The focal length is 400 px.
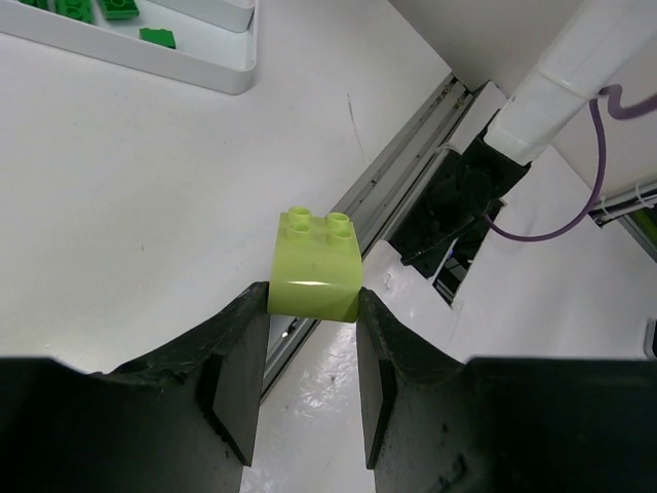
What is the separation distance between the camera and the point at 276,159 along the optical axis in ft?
1.50

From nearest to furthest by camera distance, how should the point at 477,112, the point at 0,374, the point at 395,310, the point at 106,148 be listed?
the point at 0,374 < the point at 106,148 < the point at 395,310 < the point at 477,112

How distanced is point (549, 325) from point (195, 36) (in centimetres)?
60.1

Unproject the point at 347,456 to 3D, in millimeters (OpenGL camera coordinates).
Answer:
(18, -201, -391)

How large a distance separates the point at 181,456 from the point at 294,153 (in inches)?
16.96

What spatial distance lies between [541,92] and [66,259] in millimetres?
429

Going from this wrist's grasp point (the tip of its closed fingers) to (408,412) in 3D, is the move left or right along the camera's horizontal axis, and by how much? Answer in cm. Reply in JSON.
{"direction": "right", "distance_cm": 1.7}

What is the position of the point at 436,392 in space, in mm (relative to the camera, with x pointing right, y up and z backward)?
(12, -16, -45)

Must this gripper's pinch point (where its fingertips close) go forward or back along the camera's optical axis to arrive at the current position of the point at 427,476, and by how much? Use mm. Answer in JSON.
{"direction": "back", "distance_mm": 91}

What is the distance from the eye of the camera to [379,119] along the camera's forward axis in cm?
54.8

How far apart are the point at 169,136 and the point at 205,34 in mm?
145

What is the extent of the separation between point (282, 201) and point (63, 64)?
0.25m

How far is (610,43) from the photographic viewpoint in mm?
291

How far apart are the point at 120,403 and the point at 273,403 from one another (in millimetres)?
351

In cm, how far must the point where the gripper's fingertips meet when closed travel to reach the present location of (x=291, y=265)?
1.6

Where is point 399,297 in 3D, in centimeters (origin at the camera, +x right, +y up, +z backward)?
(8.3, -5.5, -47.0)

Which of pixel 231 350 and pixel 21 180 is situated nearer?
pixel 231 350

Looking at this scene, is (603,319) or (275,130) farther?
(603,319)

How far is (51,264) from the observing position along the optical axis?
1.090 feet

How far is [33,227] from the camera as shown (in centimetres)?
33.4

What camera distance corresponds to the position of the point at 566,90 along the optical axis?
328mm

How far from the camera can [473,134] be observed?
0.62 m

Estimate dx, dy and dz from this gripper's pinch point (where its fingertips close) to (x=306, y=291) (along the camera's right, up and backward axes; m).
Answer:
(-0.002, 0.003, 0.010)

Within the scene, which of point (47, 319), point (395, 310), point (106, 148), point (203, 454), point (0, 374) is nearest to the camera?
point (0, 374)

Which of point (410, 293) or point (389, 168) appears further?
point (389, 168)

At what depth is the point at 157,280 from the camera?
1.199 feet

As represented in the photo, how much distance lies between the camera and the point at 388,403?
74 mm
